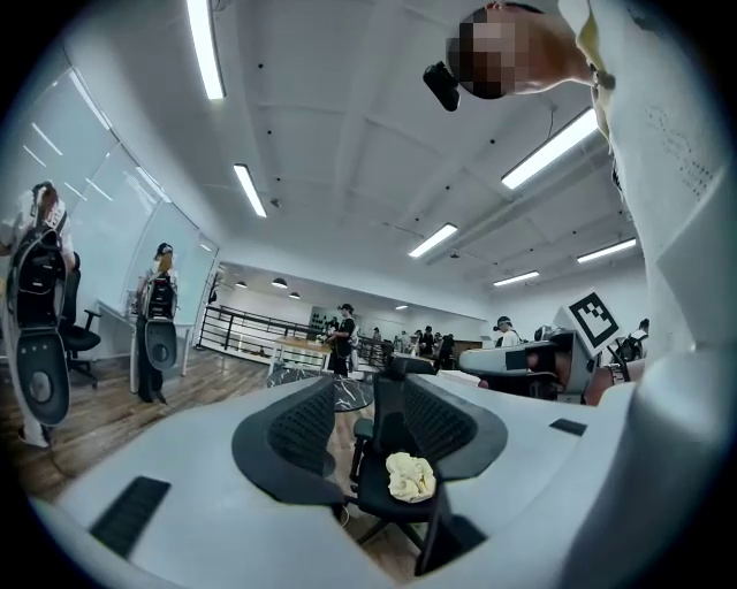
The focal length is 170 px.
The point at x=326, y=281 lies at roughly 4.7 m from the camera.
The z-distance from the camera to the point at x=462, y=300 is 5.9 m.
The point at x=413, y=132 has a depth from the camera of 2.1 m.
In terms of distance to the camera, between the point at x=397, y=212 and the point at x=507, y=201 the larger belongs to the point at x=397, y=212.
Of the point at x=217, y=364 and the point at x=242, y=234, the camera is farther from the point at x=242, y=234.
Straight-line distance, the point at x=413, y=132 to the point at x=217, y=364: 5.7 m.
The point at x=326, y=281 and the point at x=397, y=212 sit about 2.6 m from each other.
